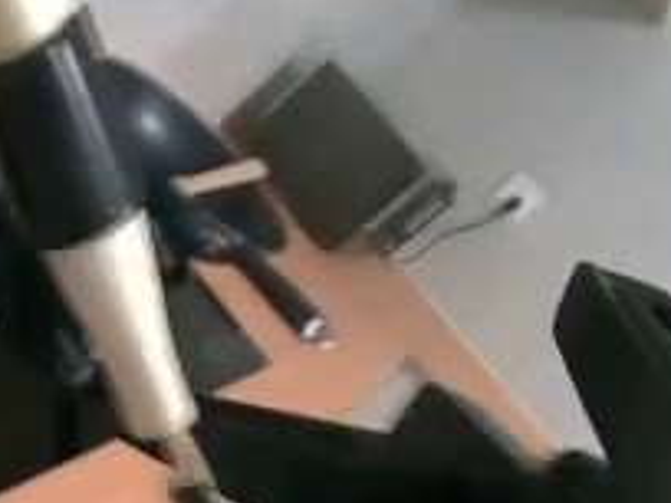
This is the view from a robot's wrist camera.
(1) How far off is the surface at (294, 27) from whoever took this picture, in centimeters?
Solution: 178.7
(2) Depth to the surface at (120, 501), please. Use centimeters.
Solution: 85.3
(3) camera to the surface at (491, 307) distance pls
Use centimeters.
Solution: 221.5
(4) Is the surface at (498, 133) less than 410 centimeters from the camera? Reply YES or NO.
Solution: YES
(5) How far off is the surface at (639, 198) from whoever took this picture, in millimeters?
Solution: 2152
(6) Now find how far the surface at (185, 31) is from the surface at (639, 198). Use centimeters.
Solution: 100.1
